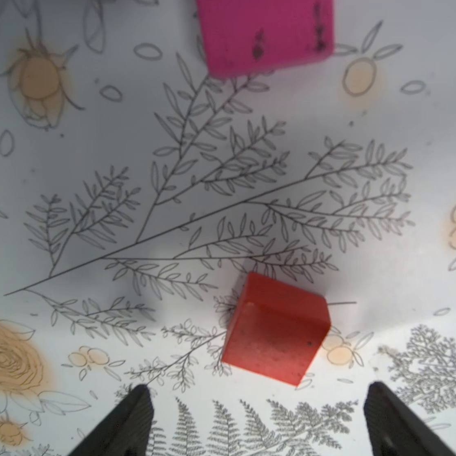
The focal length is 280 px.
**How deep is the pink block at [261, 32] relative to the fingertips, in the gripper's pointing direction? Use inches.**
0.3in

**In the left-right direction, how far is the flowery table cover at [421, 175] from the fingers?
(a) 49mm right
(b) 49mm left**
(a) 49mm right

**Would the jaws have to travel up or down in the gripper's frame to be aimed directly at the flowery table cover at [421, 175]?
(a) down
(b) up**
(b) up

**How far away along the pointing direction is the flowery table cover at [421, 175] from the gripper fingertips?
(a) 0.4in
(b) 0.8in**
(b) 0.8in

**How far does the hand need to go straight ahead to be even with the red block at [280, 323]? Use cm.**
0.6cm

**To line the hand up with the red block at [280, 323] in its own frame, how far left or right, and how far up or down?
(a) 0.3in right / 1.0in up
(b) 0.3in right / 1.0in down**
(a) 0.3in right / 1.0in up

